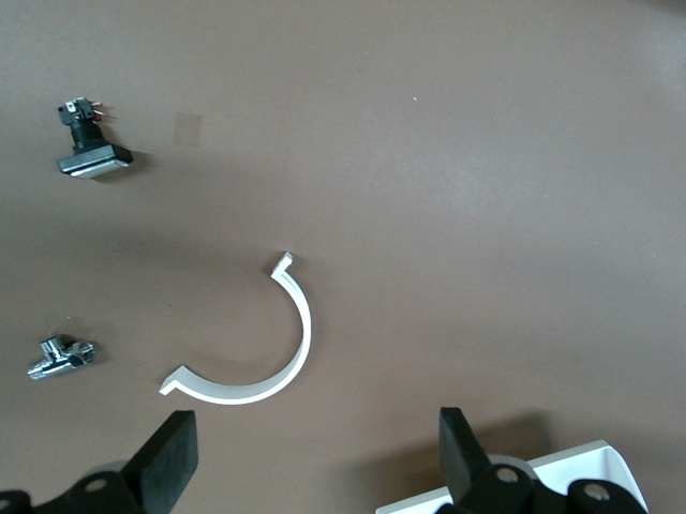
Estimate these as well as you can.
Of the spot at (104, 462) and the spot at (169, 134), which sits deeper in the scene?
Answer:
The spot at (104, 462).
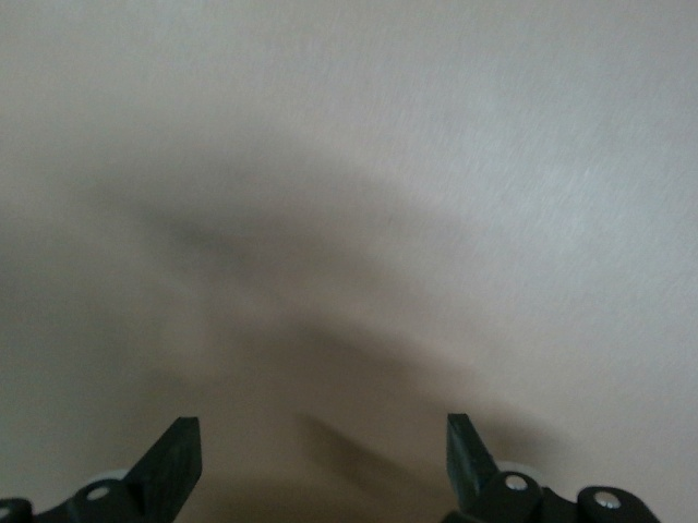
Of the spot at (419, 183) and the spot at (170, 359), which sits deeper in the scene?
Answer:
The spot at (170, 359).
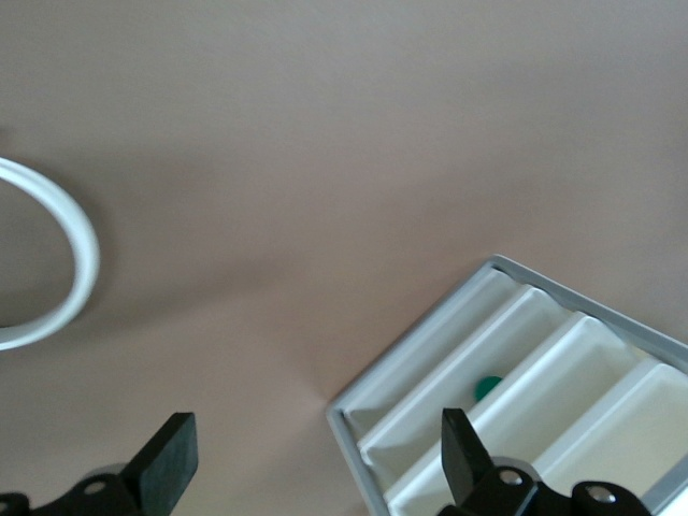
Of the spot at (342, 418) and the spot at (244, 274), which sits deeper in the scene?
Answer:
The spot at (342, 418).
